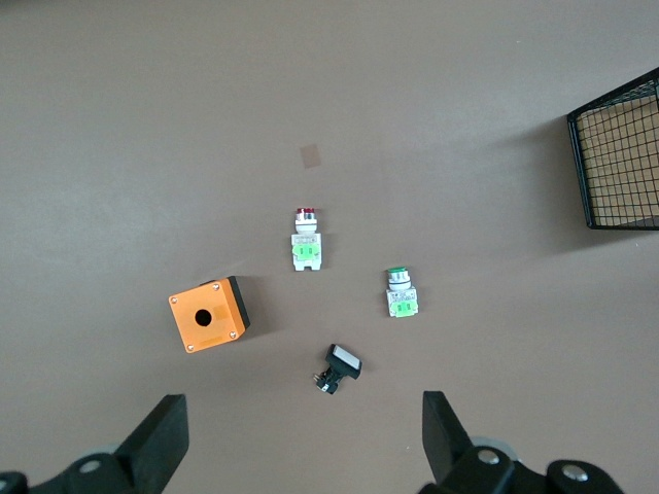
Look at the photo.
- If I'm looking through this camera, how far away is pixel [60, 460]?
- Approximately 0.590m
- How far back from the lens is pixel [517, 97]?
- Approximately 0.521m
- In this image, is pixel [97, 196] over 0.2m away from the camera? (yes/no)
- Yes
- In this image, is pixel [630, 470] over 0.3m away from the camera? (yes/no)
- Yes
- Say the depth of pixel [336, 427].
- Approximately 0.567m
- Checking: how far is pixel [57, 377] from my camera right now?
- Approximately 0.580m
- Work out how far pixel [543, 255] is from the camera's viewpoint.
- Approximately 0.535m
